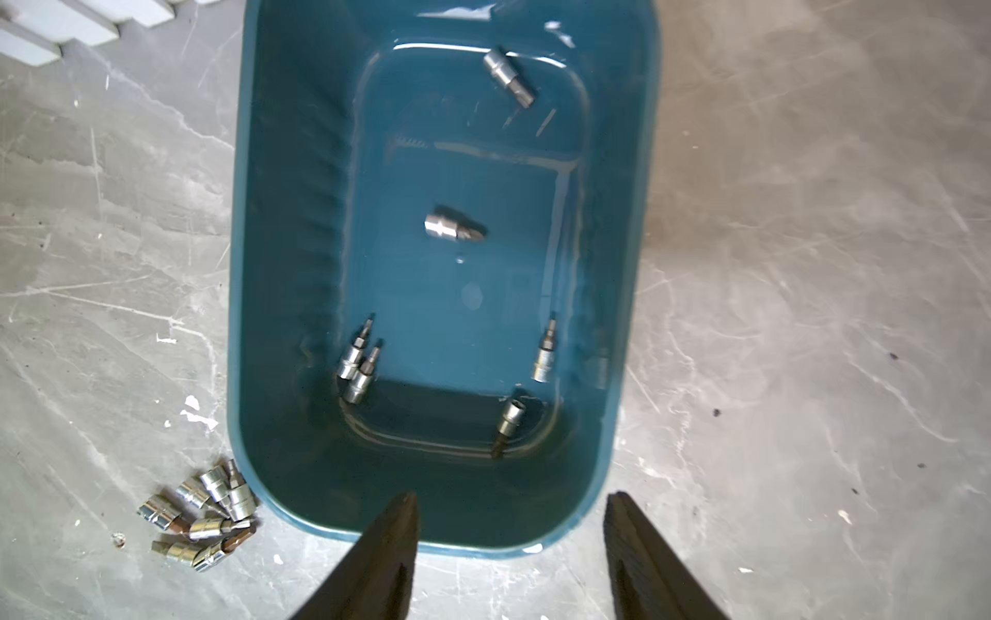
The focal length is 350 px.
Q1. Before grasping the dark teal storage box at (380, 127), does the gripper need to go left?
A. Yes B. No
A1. A.

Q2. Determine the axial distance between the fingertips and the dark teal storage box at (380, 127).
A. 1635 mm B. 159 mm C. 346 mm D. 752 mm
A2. B.

